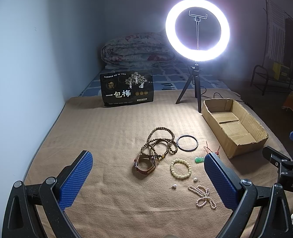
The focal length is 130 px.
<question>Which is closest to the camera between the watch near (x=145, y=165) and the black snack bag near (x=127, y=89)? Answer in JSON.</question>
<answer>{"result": "watch"}</answer>
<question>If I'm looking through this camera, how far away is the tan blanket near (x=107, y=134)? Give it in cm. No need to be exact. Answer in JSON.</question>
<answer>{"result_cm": 46}</answer>
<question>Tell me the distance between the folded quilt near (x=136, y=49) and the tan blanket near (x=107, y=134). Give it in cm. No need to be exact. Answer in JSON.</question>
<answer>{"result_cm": 95}</answer>
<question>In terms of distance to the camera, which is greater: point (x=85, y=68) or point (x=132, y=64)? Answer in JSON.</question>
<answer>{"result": "point (x=132, y=64)"}</answer>
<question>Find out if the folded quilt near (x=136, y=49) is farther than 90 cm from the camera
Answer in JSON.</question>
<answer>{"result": true}</answer>
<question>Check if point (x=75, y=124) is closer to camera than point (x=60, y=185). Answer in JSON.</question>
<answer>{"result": false}</answer>
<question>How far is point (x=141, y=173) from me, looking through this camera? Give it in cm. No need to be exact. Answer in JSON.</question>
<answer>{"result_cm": 33}</answer>
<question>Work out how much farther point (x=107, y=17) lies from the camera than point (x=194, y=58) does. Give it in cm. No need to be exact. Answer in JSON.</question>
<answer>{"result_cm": 69}</answer>
